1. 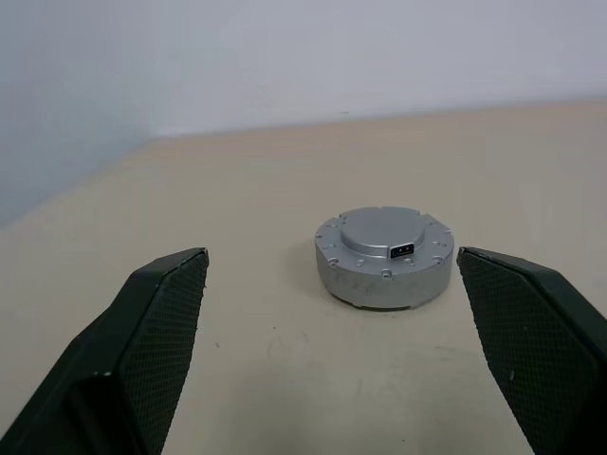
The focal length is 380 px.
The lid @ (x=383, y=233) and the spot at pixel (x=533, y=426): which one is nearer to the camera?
the spot at pixel (x=533, y=426)
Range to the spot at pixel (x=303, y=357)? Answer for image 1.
19.7 centimeters
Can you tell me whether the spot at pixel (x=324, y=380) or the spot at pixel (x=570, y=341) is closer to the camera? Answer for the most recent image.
the spot at pixel (x=570, y=341)
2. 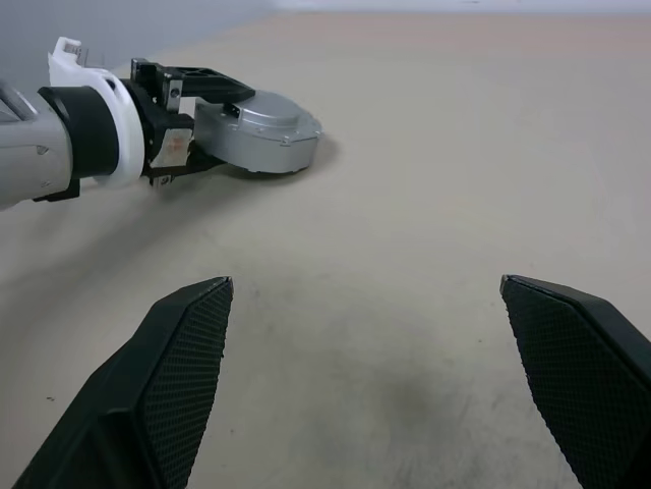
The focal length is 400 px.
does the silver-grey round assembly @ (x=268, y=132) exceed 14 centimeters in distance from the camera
yes
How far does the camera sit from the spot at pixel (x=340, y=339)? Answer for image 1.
20.6 centimeters
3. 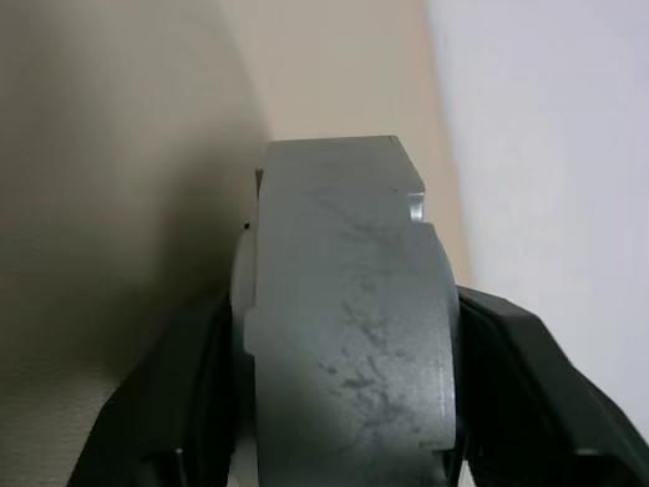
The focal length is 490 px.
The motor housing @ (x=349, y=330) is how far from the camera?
6.9 centimeters
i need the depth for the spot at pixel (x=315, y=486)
6.8 centimeters
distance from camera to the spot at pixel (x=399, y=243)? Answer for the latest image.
7.8 centimeters
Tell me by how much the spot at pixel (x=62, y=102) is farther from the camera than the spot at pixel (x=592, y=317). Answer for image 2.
13.1 centimeters
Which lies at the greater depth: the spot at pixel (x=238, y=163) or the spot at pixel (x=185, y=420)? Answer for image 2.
the spot at pixel (x=238, y=163)
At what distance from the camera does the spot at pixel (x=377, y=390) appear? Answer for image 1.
17.2 centimeters
